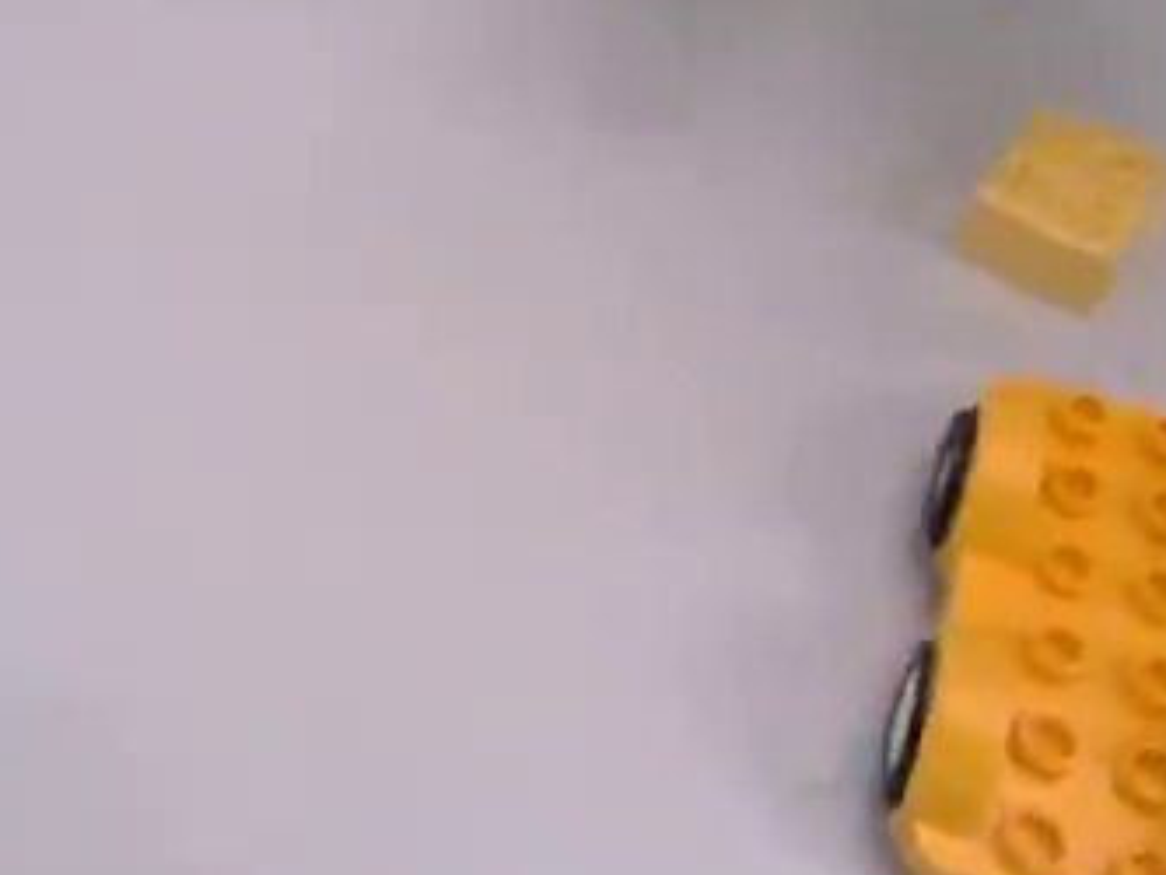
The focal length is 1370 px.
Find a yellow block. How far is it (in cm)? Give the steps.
Position in the image: (1066, 208)
Endpoints: (1016, 281), (1117, 129)
Apparent size = √((1117 - 1016)² + (281 - 129)²) = 182 px
Actual size ≈ 4.2 cm
Depth = focal length · actual size / apparent size = 1370 · 4.2 / 182 = 31.6 cm
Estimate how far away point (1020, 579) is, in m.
0.23
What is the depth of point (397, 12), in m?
0.36
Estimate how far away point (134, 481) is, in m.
0.27
